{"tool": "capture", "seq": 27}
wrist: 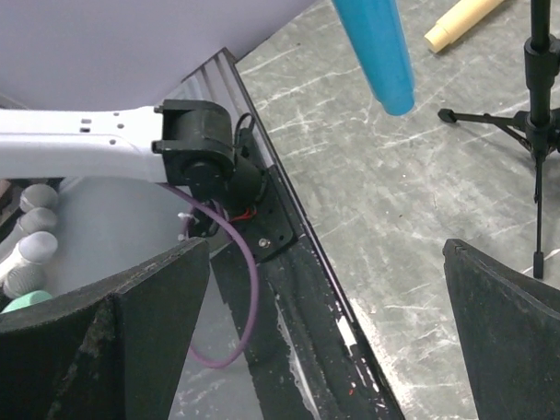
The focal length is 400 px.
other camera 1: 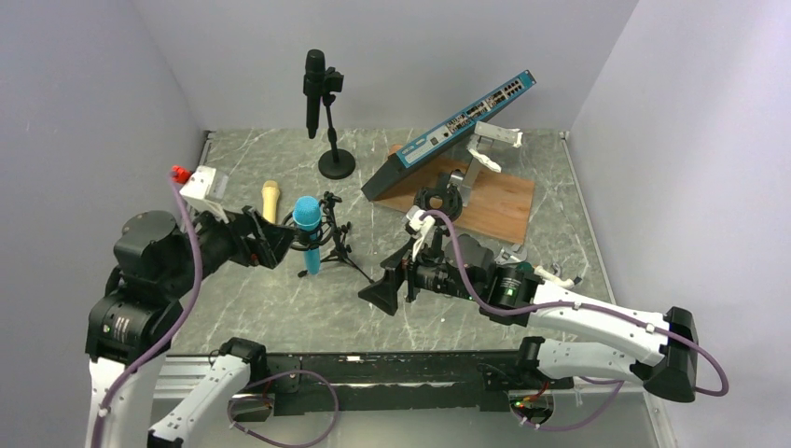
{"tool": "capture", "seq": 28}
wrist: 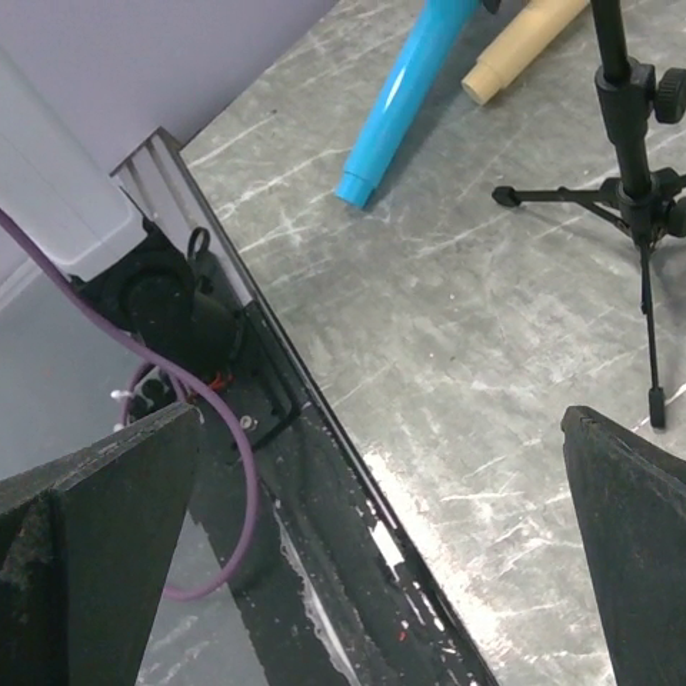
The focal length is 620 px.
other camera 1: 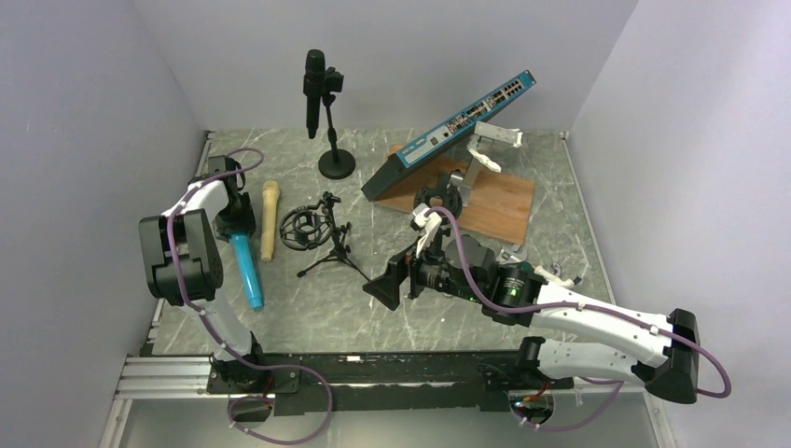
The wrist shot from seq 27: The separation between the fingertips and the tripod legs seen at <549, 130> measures 0.252 m.
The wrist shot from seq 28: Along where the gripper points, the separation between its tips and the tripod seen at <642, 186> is 0.181 m.
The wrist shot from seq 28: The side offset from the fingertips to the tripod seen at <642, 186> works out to 0.128 m to the right.
